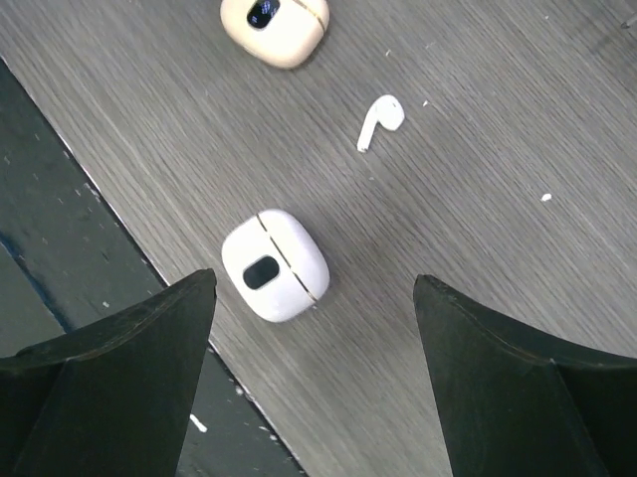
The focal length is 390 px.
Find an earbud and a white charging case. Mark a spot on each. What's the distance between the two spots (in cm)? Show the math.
Earbud: pixel (385, 111), depth ≈ 19.6 cm
White charging case: pixel (275, 263), depth ≈ 18.5 cm
Gap across the image ≈ 9.3 cm
Depth gap = 19.6 - 18.5 = 1.1 cm
Straight-line distance = √(gap across the image² + depth gap²) = √(9.3² + 1.1²) = 9.4 cm
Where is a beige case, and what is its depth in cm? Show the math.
Location: (295, 30)
Opposite edges: (228, 34), (322, 34)
Size in the image = 322 - 228 = 94 px
Real size ≈ 4.9 cm
Distance = focal length · real size / size in the image = 390 · 4.9 / 94 = 20.3 cm
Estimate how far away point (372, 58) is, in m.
0.21
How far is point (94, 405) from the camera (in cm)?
7.2
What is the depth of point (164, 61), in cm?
21.8
